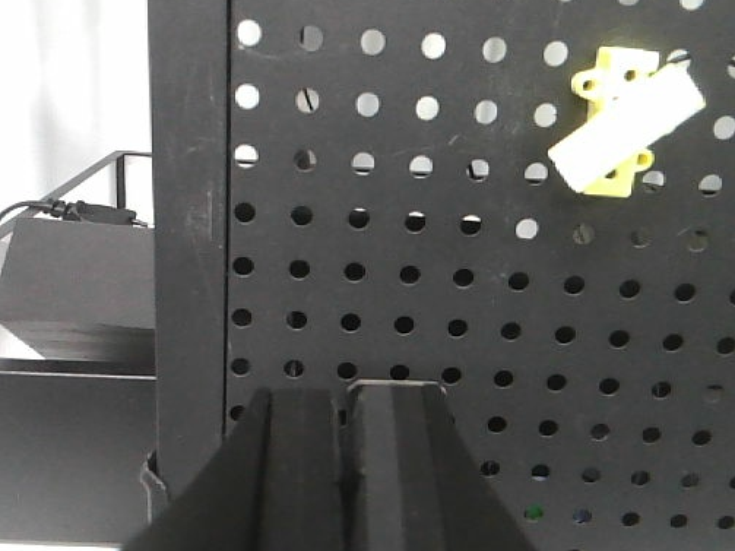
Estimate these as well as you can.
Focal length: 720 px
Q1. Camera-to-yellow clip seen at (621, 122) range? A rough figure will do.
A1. around 175 mm

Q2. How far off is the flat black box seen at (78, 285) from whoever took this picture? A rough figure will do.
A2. around 255 mm

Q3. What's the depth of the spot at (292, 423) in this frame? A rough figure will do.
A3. around 102 mm

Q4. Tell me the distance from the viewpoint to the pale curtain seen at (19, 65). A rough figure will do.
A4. around 857 mm

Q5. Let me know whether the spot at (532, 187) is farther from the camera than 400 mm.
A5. no

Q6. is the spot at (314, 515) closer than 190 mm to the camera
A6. yes

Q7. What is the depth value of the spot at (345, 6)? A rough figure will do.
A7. around 177 mm

